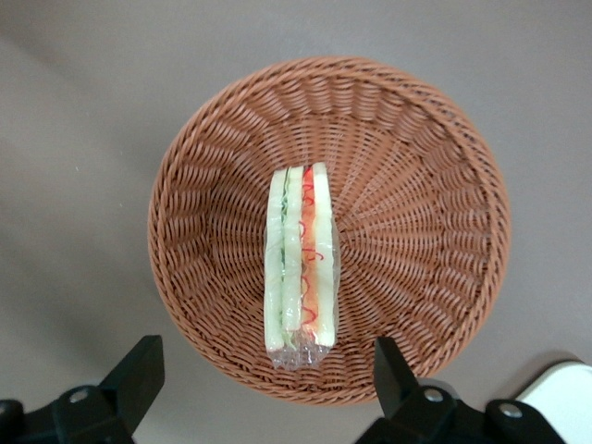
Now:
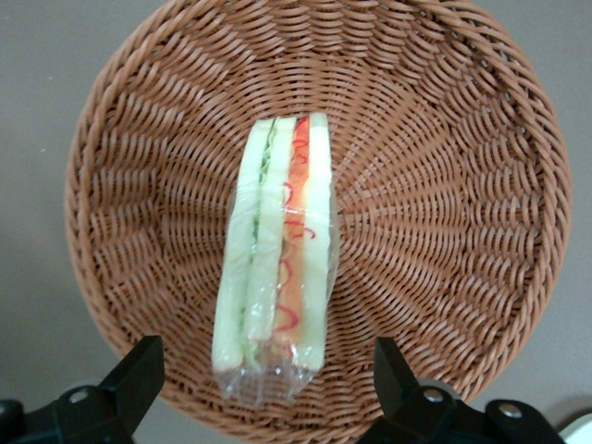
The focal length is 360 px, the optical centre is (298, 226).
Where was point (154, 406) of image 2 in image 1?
[219, 385]
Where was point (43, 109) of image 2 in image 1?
[119, 176]
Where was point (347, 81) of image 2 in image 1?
[338, 134]
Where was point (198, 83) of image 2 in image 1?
[229, 148]
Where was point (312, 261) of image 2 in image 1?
[322, 276]
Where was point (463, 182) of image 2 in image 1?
[436, 198]
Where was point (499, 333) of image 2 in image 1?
[467, 310]
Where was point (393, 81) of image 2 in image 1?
[373, 129]
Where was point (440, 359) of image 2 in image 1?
[429, 332]
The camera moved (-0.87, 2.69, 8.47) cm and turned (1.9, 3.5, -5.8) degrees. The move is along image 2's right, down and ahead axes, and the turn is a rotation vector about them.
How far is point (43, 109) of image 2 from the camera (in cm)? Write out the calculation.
In image 1: (119, 176)
Lens distortion: small
With the camera's turn undone = (119, 176) rotated by (-1.9, -3.5, 5.8) degrees = (97, 167)
Parallax in y = 167 - 109 = 58 px
Pixels from centre = 167 - 226 = -59 px
Depth = (focal length * move down - pixels from centre * move ahead) / parallax = (360 * 2.69 - (-59) * 8.47) / 58 = (968.4 - (-499.73)) / 58 = 1468.13 / 58 = 25.3 cm
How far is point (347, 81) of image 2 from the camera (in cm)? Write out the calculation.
In image 1: (338, 134)
Lens distortion: small
With the camera's turn undone = (338, 134) rotated by (-1.9, -3.5, 5.8) degrees = (324, 150)
Parallax in y = 150 - 81 = 69 px
Pixels from centre = 150 - 226 = -76 px
Depth = (focal length * move down - pixels from centre * move ahead) / parallax = (360 * 2.69 - (-76) * 8.47) / 69 = (968.4 - (-643.72)) / 69 = 1612.12 / 69 = 23.4 cm
